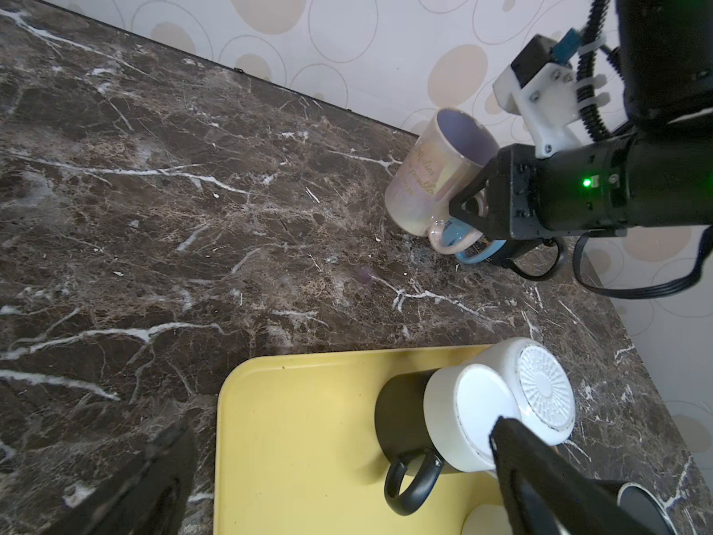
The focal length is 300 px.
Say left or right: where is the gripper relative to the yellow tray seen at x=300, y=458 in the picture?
right

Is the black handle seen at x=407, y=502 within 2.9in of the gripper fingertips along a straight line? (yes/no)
no

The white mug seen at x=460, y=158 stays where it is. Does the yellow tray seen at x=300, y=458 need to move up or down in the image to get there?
up

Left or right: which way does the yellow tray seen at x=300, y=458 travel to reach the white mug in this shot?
right

